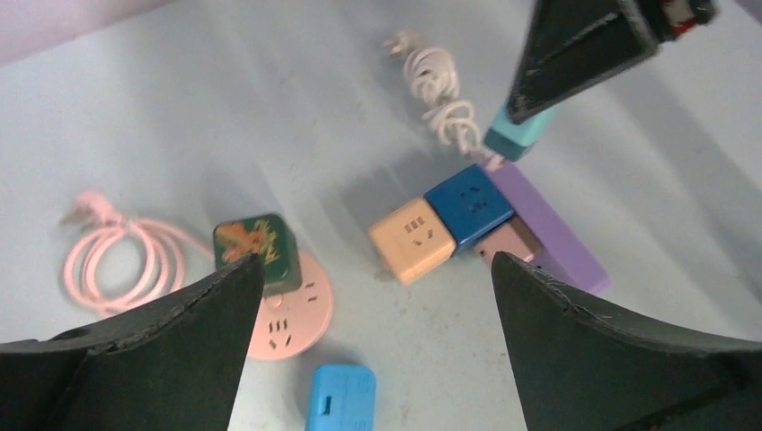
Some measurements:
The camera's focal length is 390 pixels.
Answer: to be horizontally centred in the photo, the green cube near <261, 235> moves right.
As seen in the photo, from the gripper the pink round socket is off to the left.
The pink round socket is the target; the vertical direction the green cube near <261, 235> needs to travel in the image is down.
